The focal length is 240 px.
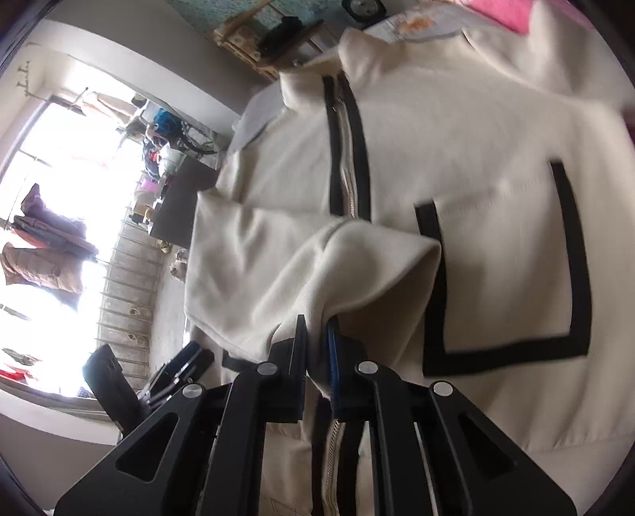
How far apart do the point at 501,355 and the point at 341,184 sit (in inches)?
7.08

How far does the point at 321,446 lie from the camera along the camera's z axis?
0.447ft

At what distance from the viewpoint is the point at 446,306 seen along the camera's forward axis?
12.6 centimetres

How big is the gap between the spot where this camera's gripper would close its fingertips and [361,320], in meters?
0.025

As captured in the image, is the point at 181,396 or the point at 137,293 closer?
the point at 181,396

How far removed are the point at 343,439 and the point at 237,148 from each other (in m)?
0.485

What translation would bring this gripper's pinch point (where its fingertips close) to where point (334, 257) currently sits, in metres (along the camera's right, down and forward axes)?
(0.010, -0.039, 0.007)

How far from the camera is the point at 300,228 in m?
0.214

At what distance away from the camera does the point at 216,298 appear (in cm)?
26.5

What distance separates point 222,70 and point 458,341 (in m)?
1.968

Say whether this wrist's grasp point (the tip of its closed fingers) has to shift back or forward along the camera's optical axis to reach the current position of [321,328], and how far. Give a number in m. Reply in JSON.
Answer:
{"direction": "back", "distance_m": 0.020}

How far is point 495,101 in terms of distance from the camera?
122mm

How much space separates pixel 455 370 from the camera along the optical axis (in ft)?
0.352

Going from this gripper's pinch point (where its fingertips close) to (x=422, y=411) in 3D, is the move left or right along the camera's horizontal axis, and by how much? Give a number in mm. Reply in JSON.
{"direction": "right", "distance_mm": 34}

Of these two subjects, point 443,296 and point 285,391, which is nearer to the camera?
point 285,391

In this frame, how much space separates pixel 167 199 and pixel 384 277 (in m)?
1.494

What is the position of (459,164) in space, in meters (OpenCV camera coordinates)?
(0.102, -0.069, 0.139)

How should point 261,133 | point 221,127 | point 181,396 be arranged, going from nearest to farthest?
point 181,396 < point 261,133 < point 221,127

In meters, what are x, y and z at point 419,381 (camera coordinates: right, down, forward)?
(0.061, 0.068, 0.120)

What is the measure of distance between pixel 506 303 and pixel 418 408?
0.272 feet

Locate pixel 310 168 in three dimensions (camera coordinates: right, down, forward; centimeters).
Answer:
(-0.4, -9.9, 24.4)

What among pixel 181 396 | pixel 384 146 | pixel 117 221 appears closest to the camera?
pixel 181 396

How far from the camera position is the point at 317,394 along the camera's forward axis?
0.512 feet

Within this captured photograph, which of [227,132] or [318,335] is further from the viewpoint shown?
[227,132]

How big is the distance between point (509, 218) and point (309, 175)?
7.49 inches

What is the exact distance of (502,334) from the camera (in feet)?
0.316

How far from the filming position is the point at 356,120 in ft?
0.735
